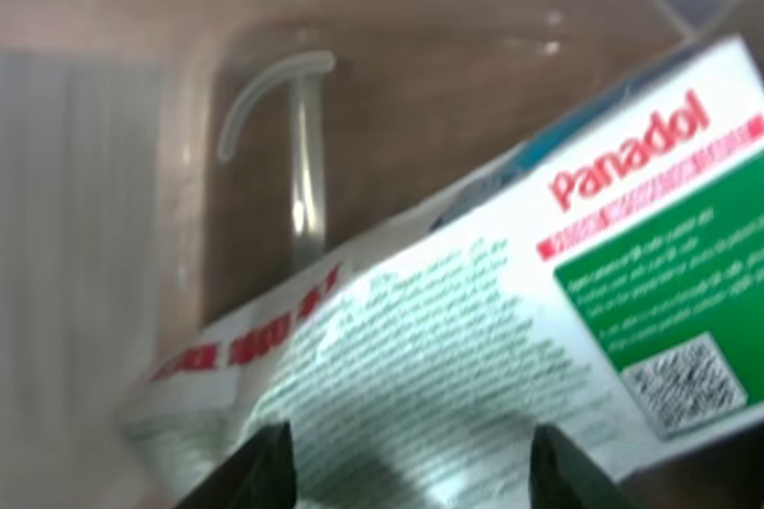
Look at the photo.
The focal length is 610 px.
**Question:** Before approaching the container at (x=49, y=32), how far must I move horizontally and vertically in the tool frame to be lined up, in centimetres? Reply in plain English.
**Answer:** To line the gripper up with the container at (x=49, y=32) in its own frame, it should move 7.9 centimetres to the left and 5.5 centimetres up.

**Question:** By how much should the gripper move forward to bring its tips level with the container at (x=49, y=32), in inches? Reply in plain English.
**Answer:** Counting only the direction the gripper points, the container at (x=49, y=32) is ahead of the jaw tips by 2.6 inches.

